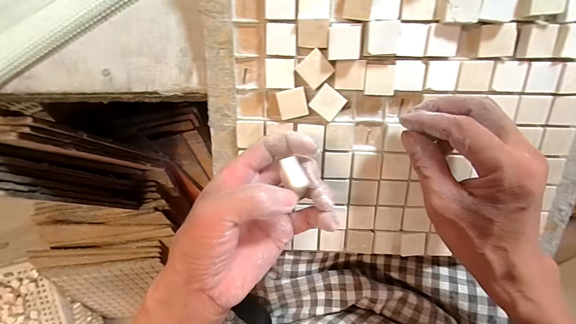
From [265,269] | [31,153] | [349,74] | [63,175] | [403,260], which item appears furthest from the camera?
[63,175]

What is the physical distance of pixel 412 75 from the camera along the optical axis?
10.02 inches

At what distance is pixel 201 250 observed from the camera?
7.45 inches

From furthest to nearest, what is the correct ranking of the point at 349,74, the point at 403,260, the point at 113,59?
the point at 403,260
the point at 113,59
the point at 349,74

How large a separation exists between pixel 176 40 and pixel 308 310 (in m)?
0.31

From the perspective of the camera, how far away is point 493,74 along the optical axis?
9.88 inches

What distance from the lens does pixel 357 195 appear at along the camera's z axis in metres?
0.29

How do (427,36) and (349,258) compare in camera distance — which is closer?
(427,36)

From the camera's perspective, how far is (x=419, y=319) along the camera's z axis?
30.9 centimetres

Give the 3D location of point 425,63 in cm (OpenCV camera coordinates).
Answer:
(11.8, -8.5, 25.3)

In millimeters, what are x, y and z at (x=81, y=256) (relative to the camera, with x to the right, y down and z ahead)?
(-515, 236, 731)

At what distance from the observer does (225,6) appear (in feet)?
0.82

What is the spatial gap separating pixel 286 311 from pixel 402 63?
11.30 inches

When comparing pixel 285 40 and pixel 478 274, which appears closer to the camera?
pixel 478 274

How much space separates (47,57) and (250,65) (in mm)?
199

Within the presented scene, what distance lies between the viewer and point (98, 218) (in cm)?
71.4

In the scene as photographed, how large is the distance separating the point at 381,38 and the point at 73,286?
977 millimetres

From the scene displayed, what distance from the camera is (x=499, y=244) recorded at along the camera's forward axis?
7.33 inches

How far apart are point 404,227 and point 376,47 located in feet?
0.59

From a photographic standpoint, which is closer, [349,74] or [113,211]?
[349,74]

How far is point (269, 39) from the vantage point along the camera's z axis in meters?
0.25

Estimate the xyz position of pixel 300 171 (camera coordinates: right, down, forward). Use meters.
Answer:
(0.009, 0.007, 0.216)

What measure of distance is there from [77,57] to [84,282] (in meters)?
0.74
